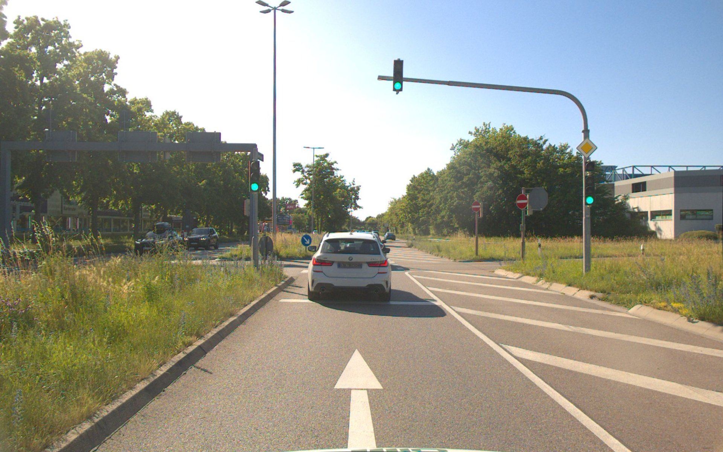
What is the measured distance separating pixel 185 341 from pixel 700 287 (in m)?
10.0

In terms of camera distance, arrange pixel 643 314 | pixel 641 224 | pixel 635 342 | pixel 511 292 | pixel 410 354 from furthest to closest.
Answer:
pixel 641 224, pixel 511 292, pixel 643 314, pixel 635 342, pixel 410 354

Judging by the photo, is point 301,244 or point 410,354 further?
point 301,244

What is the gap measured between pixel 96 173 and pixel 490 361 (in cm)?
4623

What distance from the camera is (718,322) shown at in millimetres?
9948

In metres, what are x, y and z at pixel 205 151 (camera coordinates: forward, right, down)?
(33.07, -8.80, -3.69)

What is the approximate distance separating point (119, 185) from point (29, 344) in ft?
196

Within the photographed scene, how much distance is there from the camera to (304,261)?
2896cm

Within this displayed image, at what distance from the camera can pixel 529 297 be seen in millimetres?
14834

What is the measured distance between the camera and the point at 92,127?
45216mm

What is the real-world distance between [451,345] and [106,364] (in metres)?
4.45

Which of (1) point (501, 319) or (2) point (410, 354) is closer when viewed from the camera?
(2) point (410, 354)

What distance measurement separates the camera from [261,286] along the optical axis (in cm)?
1379

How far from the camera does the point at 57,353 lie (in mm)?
5819

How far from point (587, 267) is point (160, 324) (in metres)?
14.8

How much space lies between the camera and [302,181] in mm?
75867

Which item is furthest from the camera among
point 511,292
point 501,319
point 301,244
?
point 301,244

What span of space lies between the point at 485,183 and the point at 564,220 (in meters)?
11.6

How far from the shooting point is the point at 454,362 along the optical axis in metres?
7.11

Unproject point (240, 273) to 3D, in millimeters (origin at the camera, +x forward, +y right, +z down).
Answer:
(15196, -3180, 1214)

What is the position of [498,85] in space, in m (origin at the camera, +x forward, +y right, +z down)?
(17.21, 3.70, -3.69)

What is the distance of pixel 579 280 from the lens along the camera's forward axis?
647 inches

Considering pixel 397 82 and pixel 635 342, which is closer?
pixel 635 342
